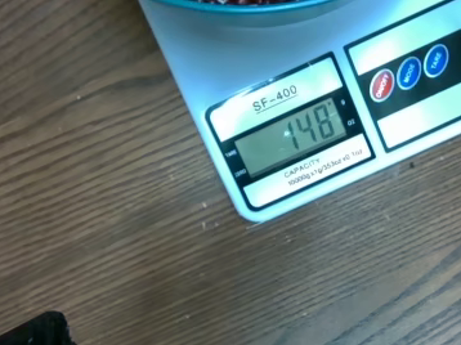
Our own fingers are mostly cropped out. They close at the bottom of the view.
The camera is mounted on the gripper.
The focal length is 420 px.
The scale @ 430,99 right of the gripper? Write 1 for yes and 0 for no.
1
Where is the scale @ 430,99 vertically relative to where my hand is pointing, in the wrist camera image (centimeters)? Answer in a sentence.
I'd say 2.1 cm up.
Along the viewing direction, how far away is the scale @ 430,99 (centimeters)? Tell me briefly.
About 20.6 cm.
